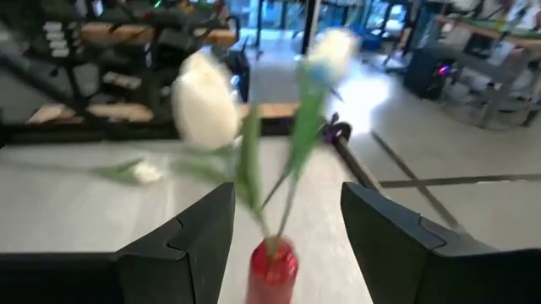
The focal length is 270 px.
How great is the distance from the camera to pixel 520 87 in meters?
2.791

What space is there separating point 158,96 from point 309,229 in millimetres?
311

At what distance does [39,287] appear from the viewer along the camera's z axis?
0.033 m

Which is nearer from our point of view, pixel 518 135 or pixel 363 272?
pixel 363 272

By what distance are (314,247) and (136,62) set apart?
1.263 ft

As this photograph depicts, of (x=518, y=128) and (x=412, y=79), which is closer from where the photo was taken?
(x=518, y=128)

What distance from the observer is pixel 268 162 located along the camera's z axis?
590 mm

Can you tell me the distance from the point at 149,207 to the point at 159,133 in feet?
0.686

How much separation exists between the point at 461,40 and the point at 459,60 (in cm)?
44.3

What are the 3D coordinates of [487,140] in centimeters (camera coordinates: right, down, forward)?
(196.9, -7.7, 243.5)

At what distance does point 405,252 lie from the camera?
0.067m

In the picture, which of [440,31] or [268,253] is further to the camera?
[440,31]

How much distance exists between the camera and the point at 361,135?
2318 millimetres

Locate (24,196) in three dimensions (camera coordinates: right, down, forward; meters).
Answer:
(-0.411, 0.080, 0.454)

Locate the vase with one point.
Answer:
(272,263)

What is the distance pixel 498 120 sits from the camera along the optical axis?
279.3cm

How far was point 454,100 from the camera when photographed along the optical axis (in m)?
3.089

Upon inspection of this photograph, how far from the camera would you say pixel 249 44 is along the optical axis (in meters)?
4.068

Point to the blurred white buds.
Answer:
(205, 110)
